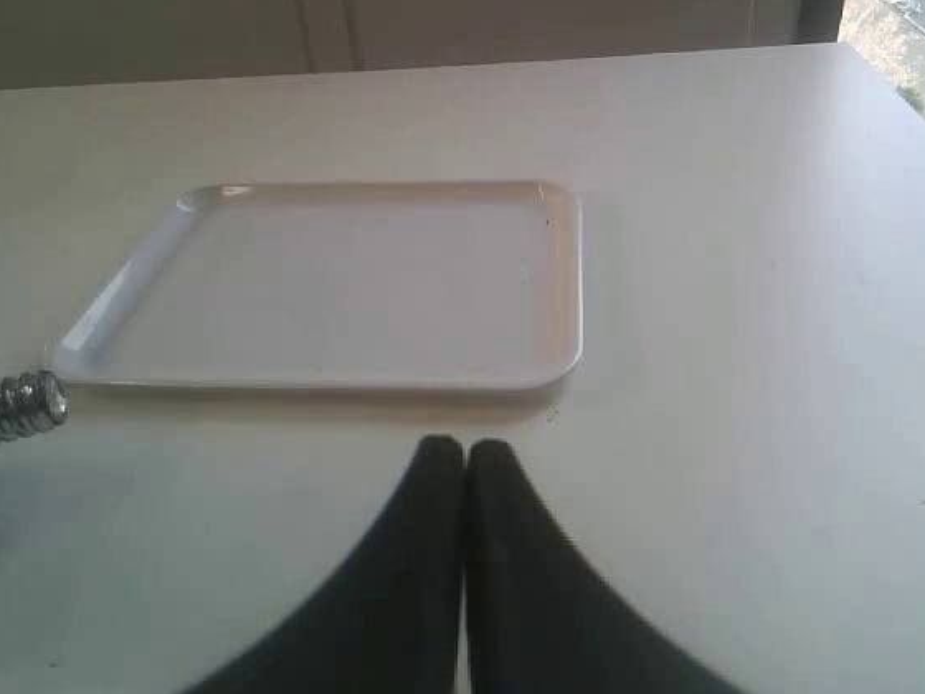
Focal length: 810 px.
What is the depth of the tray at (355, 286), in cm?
46.0
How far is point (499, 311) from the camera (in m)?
0.428
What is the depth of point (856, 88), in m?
0.602
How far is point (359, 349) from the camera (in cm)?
41.4
